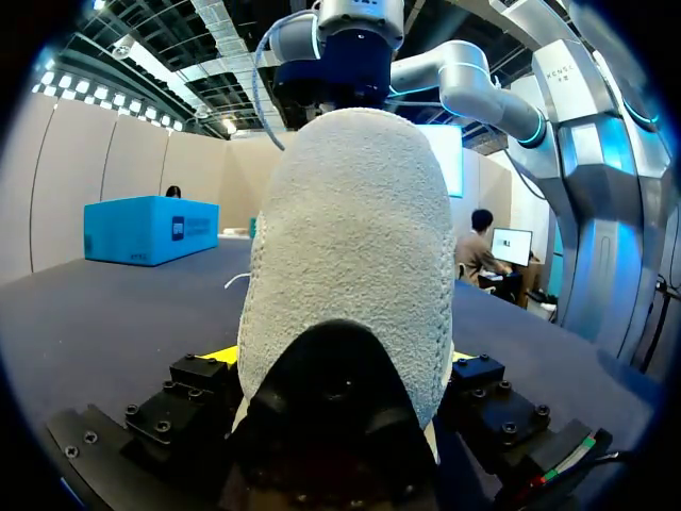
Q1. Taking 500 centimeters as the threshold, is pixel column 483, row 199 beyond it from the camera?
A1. No

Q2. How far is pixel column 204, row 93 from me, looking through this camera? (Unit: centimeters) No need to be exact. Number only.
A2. 337

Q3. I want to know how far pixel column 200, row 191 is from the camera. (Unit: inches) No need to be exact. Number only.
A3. 87

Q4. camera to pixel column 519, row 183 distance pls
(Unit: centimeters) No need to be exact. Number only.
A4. 214

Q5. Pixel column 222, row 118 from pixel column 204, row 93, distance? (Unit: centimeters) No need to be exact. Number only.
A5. 92

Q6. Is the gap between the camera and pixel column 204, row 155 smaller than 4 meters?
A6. Yes

